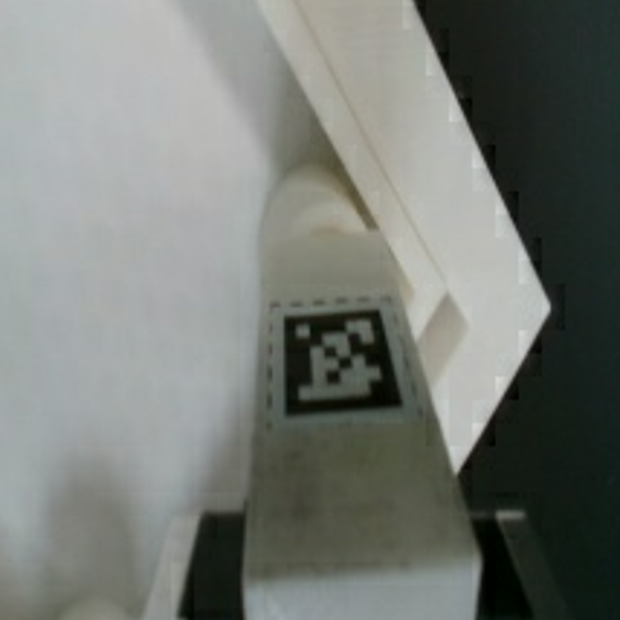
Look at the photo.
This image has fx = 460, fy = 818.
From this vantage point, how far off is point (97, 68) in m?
0.128m.
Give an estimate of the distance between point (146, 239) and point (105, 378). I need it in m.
0.029m.
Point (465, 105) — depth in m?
0.152m.
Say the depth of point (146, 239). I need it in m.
0.140m.
